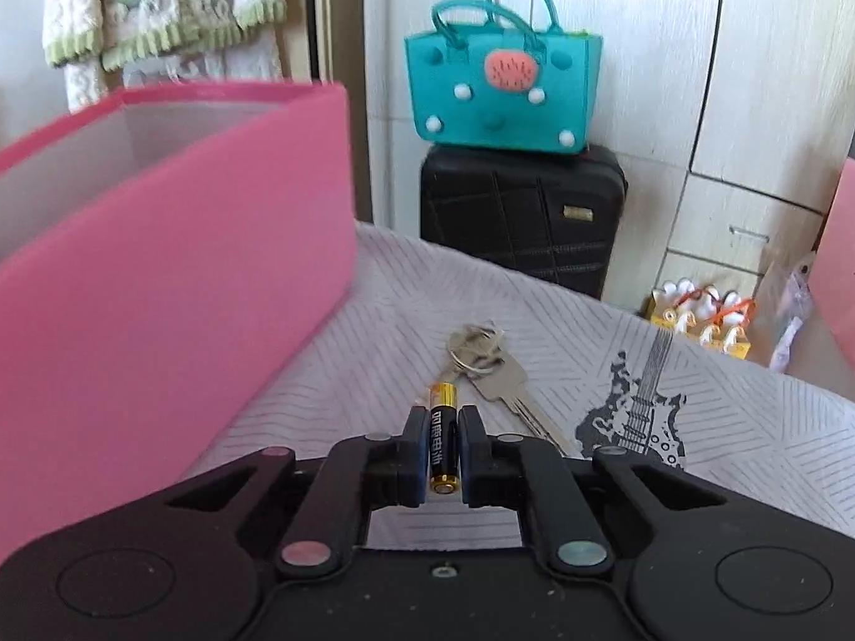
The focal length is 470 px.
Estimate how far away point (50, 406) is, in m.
0.094
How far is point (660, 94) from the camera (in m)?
0.775
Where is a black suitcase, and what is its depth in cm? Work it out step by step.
Position in the image: (537, 214)
Edge pixels: (420, 176), (616, 226)
Size in pixels = √((616 - 420)² + (226 - 176)²) = 202 px
Physical size ≈ 35.3 cm
Depth = focal length × physical size / size in pixels = 470 × 35.3 / 202 = 82.1 cm
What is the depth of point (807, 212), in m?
0.785
